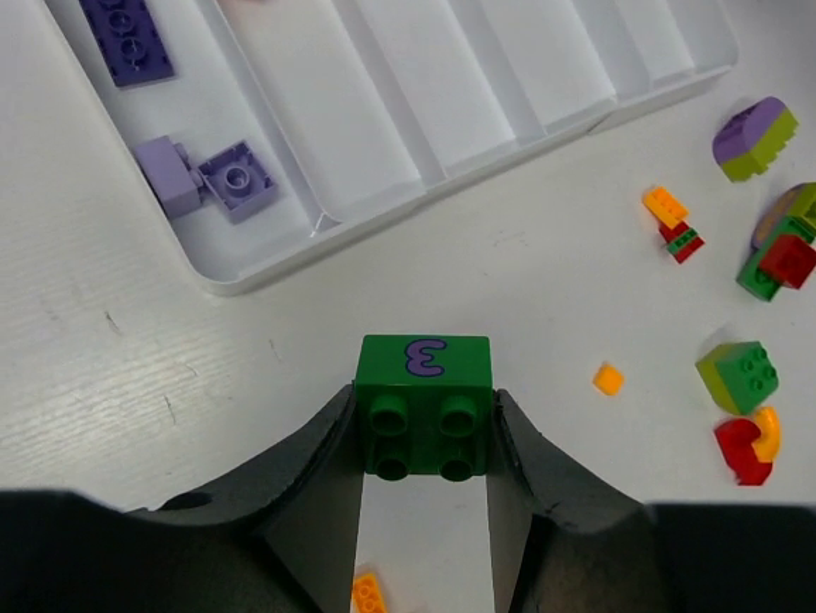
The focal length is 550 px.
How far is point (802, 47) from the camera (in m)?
0.514
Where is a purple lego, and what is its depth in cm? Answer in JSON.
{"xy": [123, 30], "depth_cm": 30.1}
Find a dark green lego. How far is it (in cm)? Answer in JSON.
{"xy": [421, 387], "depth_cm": 12.6}
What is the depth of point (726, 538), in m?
0.032
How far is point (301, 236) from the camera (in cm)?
33.6
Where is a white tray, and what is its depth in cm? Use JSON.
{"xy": [377, 100], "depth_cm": 36.0}
